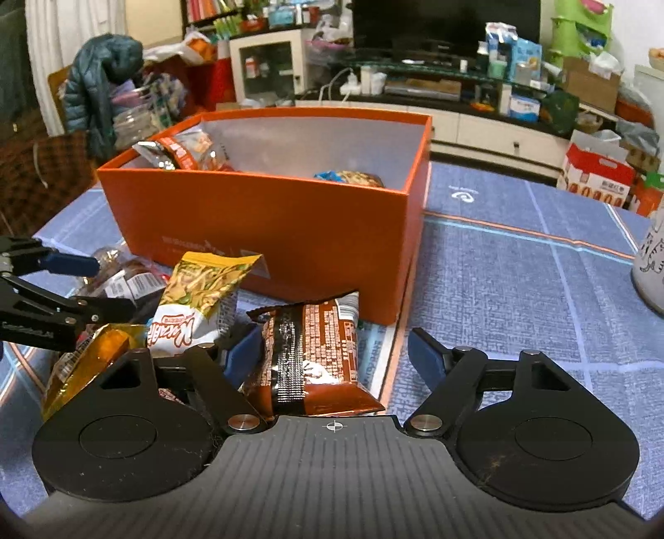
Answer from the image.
Of the golden wrapper at x=91, y=356 and the blue-clothed bench at x=518, y=290, which lies nearer to the camera?
golden wrapper
Of the open orange box at x=270, y=231 and the upright brown-and-silver bag at x=318, y=356, which lies nearer to the camera?
upright brown-and-silver bag
Of the yellow-and-white noodle-snack packet at x=199, y=299 and pixel x=594, y=270, which lies nearer to the camera?
yellow-and-white noodle-snack packet at x=199, y=299
Of pixel x=413, y=404 and pixel x=503, y=77, which lies nearer to the camera?
pixel x=413, y=404
